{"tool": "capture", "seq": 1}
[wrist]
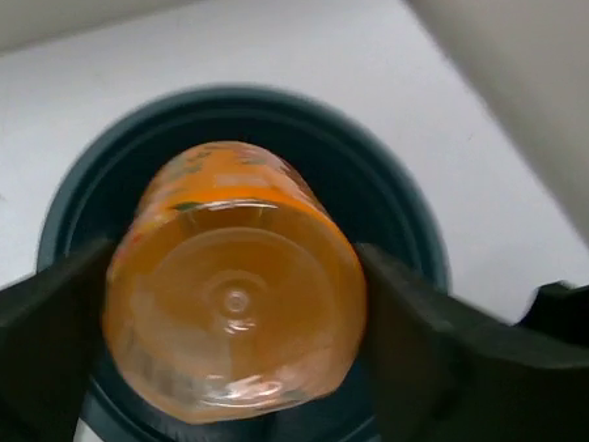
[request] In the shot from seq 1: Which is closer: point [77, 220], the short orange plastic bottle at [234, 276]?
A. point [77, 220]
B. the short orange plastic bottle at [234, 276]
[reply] B
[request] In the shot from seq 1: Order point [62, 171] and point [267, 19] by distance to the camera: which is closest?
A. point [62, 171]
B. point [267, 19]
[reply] A
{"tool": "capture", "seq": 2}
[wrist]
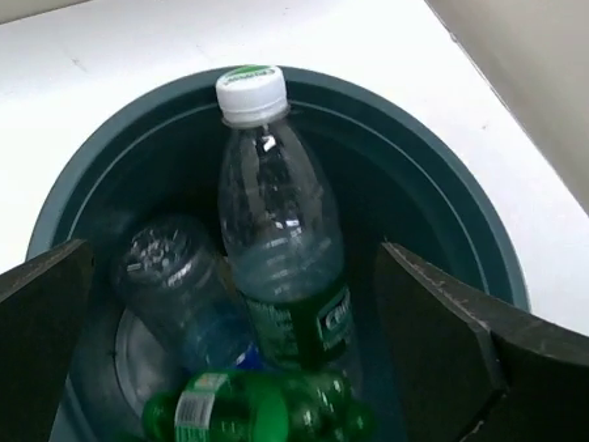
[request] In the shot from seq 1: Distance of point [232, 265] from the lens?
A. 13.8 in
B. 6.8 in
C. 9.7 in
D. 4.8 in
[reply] D
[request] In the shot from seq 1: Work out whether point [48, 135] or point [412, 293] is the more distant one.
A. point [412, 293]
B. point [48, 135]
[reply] B
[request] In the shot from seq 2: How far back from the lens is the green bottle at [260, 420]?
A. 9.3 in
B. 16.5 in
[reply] A
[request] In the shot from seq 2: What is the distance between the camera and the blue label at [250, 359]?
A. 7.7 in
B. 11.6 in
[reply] B
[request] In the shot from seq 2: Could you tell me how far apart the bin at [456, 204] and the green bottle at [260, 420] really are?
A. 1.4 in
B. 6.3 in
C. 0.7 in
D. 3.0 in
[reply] B
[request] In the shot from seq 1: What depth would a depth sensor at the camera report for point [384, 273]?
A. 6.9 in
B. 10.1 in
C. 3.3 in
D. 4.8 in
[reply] D
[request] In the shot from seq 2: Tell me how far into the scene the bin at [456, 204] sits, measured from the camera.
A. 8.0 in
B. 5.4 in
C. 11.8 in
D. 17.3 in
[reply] C
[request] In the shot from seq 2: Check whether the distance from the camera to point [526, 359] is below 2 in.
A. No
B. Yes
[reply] A
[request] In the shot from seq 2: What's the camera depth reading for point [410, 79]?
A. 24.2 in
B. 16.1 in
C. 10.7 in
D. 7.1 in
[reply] A
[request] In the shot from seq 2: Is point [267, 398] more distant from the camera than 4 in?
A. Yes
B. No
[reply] A
